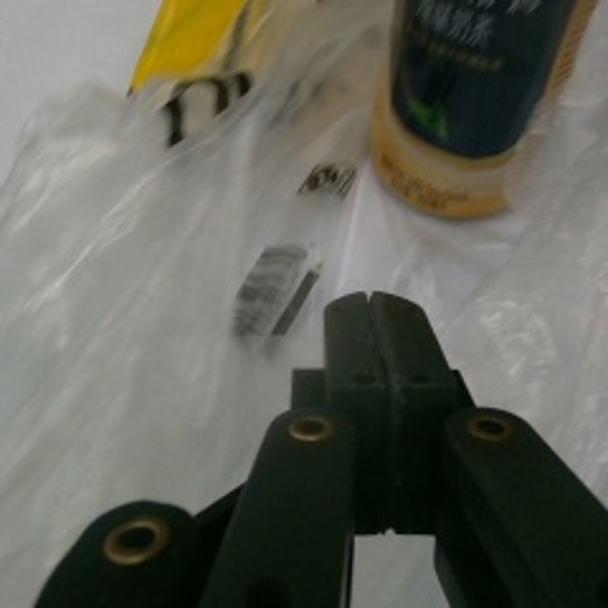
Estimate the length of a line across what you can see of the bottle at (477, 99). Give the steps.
Actual size ≈ 4.5 cm
Endpoints: (382, 78), (535, 112)
Apparent size = √((535 − 382)² + (112 − 78)²) = 157 px
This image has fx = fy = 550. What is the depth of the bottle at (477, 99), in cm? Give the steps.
Depth = focal length × actual size ÷ apparent size = 550 × 4.5 ÷ 157 = 15.8 cm
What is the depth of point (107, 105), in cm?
21.8
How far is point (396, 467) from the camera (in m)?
0.08
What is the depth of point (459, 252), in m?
0.18
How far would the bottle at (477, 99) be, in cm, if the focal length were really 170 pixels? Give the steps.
Depth = focal length × actual size ÷ apparent size = 170 × 4.5 ÷ 157 = 4.9 cm
